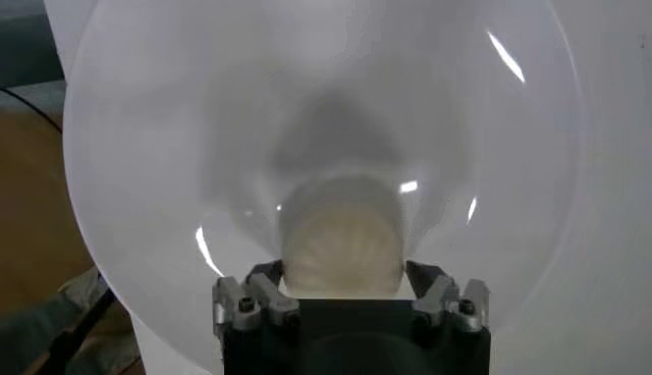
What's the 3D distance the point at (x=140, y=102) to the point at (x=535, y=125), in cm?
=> Around 25.4cm, point to point.
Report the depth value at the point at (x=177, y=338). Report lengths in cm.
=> About 22.7cm.
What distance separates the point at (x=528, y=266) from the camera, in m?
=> Its depth is about 0.244m.
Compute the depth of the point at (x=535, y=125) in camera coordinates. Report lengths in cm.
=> Around 21.9cm.
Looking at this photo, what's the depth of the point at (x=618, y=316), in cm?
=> Roughly 26.6cm from the viewpoint.
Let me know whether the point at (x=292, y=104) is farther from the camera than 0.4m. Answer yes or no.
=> No.
